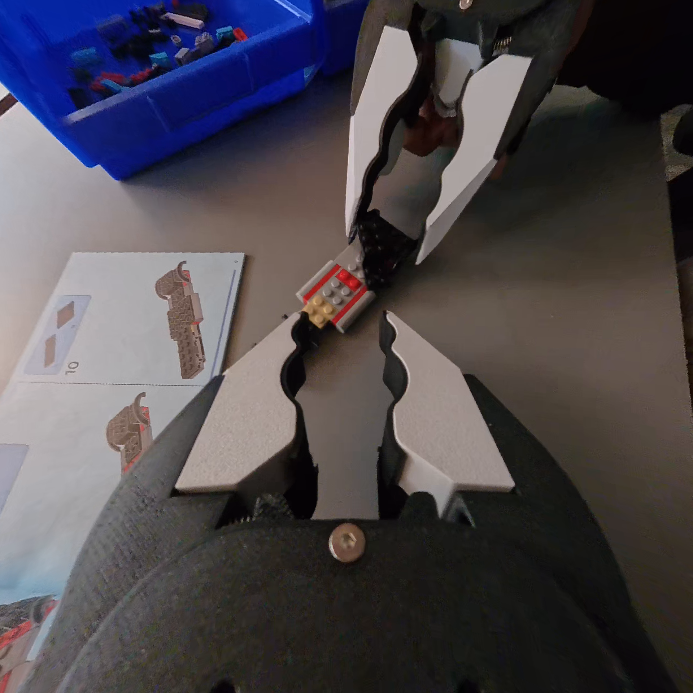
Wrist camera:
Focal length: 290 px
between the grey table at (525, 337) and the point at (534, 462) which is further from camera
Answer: The grey table at (525, 337)
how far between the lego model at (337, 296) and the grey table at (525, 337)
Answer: 11.5 cm
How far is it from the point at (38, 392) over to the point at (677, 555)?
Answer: 33.8 cm
